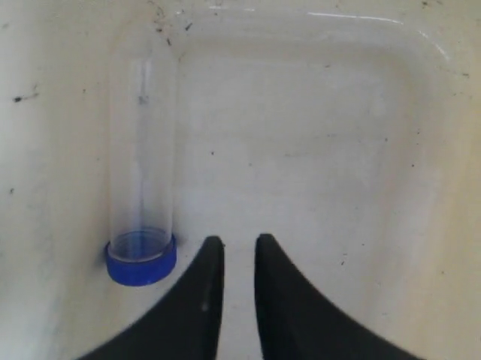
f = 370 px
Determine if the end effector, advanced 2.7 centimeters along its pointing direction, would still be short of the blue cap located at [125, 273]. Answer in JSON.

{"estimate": true}

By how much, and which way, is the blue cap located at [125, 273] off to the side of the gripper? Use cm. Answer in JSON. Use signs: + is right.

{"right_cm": -5.3}

